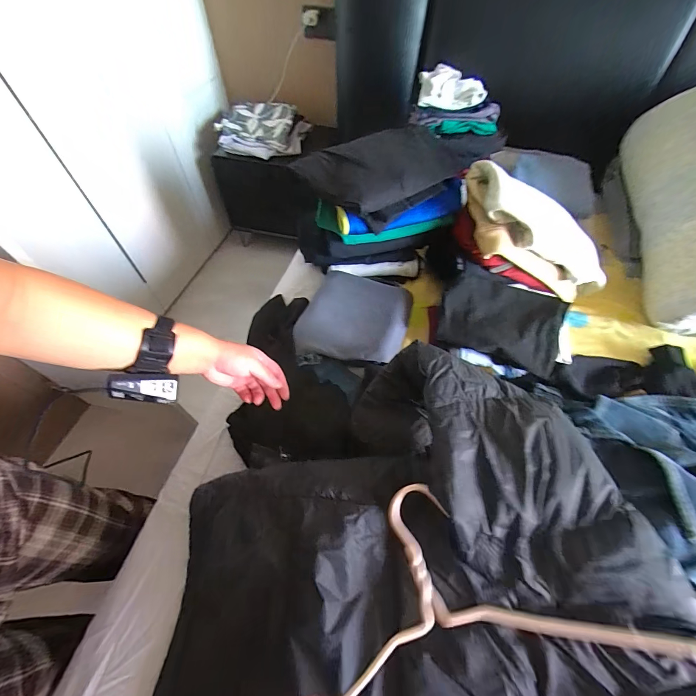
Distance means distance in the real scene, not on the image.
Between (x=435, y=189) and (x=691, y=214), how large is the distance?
21.19 inches

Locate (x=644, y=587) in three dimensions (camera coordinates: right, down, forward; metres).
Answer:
(0.260, 0.210, 0.278)

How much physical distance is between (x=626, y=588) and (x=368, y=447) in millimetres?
301

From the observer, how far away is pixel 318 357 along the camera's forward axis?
2.135 ft

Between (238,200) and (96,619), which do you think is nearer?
(96,619)

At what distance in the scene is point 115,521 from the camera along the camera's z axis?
1.838ft

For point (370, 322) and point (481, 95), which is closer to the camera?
point (370, 322)

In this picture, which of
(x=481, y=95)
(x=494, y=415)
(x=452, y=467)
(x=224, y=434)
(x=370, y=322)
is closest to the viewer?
(x=452, y=467)

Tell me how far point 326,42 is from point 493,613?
72.88 inches

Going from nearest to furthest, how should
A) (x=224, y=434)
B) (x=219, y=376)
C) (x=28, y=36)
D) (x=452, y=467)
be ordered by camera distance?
(x=452, y=467) → (x=219, y=376) → (x=224, y=434) → (x=28, y=36)

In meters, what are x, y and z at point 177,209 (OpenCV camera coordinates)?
(-0.804, -0.654, 1.492)

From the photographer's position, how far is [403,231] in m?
0.693

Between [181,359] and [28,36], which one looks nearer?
[181,359]

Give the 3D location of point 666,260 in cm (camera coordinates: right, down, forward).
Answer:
(69.8, -19.2, 69.4)

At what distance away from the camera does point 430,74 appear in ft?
2.491

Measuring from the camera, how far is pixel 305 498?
0.420 meters

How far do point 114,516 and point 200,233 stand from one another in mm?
1344

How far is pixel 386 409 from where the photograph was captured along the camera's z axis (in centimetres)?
47.4

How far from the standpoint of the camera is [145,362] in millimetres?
371

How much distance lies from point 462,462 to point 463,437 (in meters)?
0.026

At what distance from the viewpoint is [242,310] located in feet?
5.326

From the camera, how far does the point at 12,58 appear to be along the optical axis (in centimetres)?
111.0

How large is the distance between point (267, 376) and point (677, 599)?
18.25 inches
